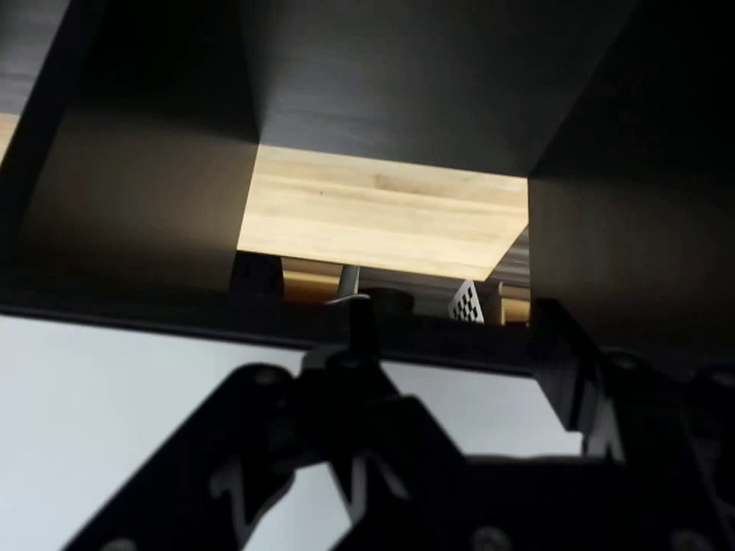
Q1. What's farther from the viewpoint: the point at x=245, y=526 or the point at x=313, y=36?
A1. point at x=313, y=36

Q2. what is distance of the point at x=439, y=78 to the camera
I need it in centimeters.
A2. 56.0

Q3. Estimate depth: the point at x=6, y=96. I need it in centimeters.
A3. 62.9

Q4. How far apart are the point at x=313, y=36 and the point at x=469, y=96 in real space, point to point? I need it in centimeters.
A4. 16.8

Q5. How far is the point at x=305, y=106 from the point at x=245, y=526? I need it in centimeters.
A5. 56.3

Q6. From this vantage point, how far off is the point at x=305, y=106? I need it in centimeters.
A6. 61.4

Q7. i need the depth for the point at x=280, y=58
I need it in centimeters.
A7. 55.3

